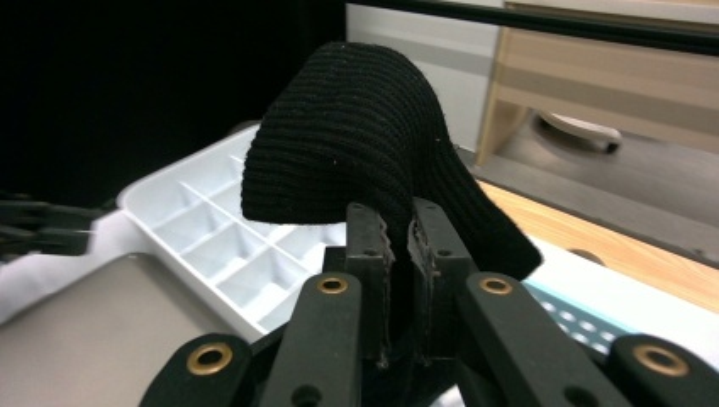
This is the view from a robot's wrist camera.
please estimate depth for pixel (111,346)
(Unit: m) 0.356
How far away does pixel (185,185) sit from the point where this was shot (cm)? 46.7
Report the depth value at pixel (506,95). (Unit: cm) 143.0
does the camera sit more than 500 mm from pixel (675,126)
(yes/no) yes
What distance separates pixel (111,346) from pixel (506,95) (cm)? 146.0
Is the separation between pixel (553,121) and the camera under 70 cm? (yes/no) no
